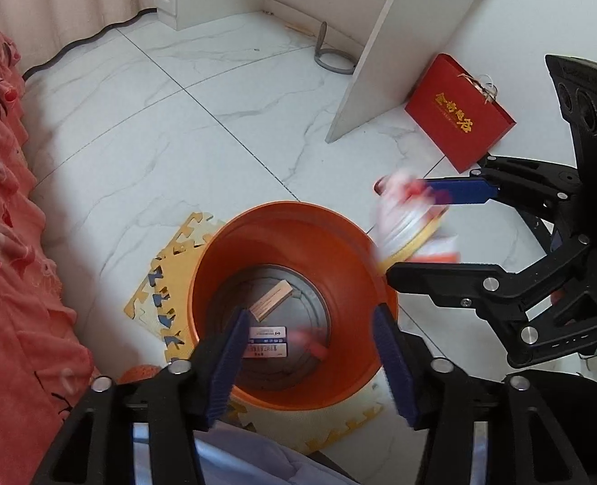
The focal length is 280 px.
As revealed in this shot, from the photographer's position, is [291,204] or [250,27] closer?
[291,204]

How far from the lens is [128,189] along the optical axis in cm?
65.1

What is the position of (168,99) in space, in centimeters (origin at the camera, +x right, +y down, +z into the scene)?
(-45.5, -49.8, 80.2)

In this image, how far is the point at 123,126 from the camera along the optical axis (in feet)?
2.384

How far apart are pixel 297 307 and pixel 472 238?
26.42 inches

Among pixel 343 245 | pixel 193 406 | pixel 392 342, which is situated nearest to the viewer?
pixel 193 406

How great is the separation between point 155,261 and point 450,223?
0.857 m

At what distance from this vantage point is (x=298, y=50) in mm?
1054

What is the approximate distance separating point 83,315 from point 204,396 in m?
0.669

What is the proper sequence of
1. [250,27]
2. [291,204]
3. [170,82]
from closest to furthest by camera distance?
[291,204] < [170,82] < [250,27]

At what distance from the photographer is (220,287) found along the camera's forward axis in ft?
1.642

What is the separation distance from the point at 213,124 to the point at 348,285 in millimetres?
662

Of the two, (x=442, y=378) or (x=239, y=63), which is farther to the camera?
(x=239, y=63)

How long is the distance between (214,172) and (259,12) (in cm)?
121.4

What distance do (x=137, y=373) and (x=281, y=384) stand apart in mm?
313

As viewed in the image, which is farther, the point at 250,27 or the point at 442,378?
the point at 250,27

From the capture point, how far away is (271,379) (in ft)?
1.512

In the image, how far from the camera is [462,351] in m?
0.667

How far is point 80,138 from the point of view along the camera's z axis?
0.677m

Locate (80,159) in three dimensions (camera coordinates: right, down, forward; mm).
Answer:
(-688, -263, 651)

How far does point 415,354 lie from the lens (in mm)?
81

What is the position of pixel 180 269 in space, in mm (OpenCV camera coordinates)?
(-252, 56, 556)

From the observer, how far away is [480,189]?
152mm
